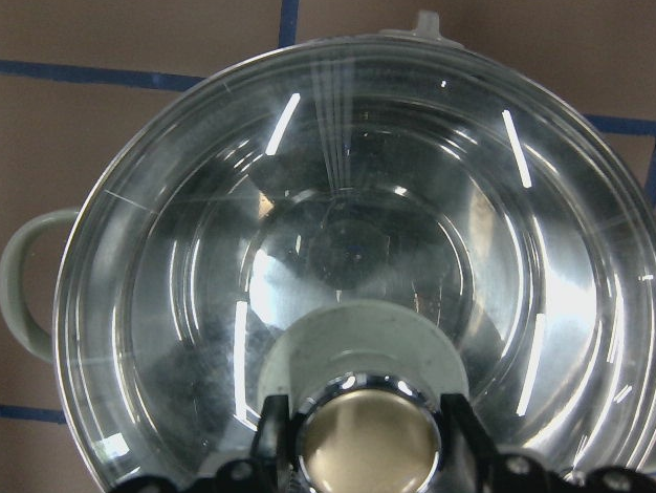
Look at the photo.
Input: Tell which is farther away: point (391, 331) or point (611, 272).
Output: Farther: point (611, 272)
Input: Where along the depth axis is point (461, 76), counting from the camera?
Output: 17.6 cm.
Input: Identify the one closer to the camera: point (556, 112) or point (22, 127).
Output: That's point (556, 112).
Input: Estimate the distance between the camera and point (105, 308).
Output: 20.0 cm from the camera.
Input: From the camera, how far is point (410, 98)?
Output: Its depth is about 19.3 cm.
Input: Taking depth into account, what's the distance between point (391, 331) and point (461, 76)?
Output: Just about 9.6 cm.
